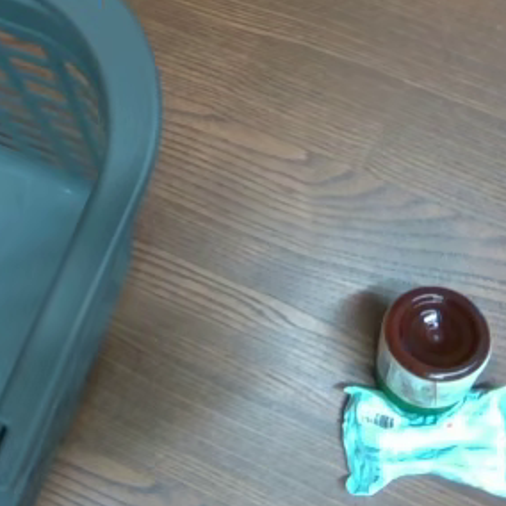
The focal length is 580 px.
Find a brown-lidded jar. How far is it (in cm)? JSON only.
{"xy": [435, 328], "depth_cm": 36.8}
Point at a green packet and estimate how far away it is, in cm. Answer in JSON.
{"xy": [455, 444], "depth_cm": 40.9}
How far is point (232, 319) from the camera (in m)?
0.46
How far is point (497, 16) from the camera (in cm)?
49.8
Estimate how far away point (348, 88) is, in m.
0.49
